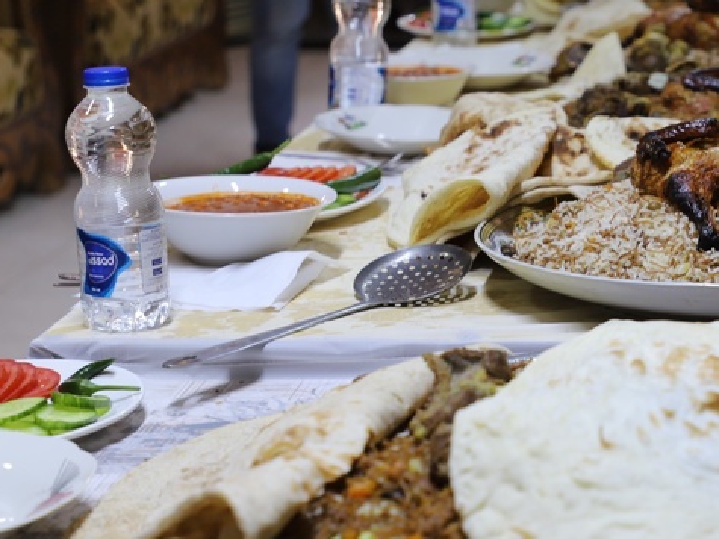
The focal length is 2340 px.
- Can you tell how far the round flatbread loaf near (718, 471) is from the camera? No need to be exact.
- 1.2 m.
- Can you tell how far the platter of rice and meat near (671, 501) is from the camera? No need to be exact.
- 1.2 m.
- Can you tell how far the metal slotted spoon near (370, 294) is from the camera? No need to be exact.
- 1.7 m.
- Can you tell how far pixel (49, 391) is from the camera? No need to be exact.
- 1.5 m.
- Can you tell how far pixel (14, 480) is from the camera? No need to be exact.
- 1.4 m.
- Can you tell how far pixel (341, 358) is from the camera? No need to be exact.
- 1.6 m.
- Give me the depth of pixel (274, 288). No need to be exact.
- 1.7 m.
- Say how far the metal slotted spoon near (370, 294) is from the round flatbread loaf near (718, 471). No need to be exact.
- 0.6 m.
